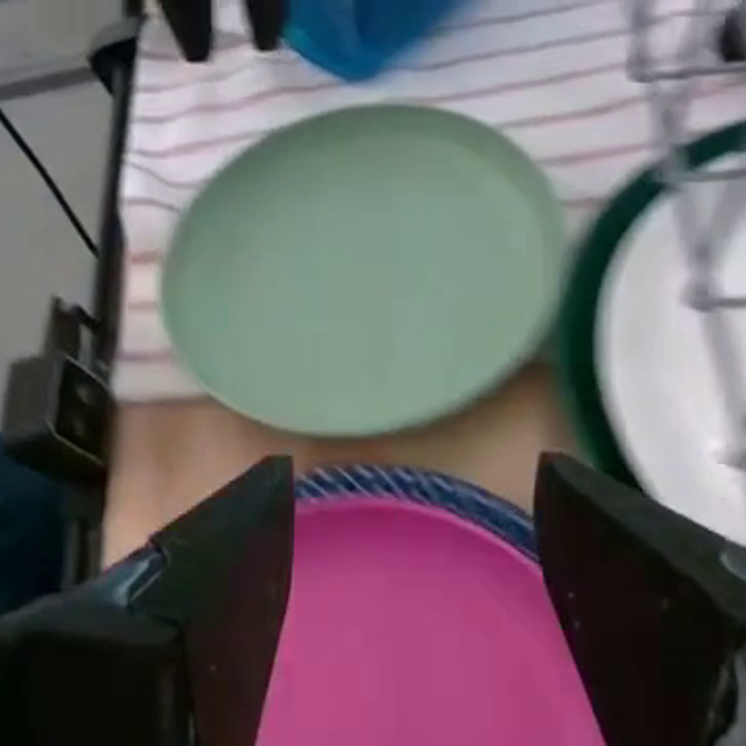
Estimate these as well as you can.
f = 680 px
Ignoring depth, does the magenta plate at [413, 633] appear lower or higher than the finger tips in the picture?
Lower
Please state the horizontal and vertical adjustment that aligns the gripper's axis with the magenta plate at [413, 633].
Right: 0.010 m; down: 0.130 m
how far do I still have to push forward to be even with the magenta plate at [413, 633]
Approximately 0.110 m
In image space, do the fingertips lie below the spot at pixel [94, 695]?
No
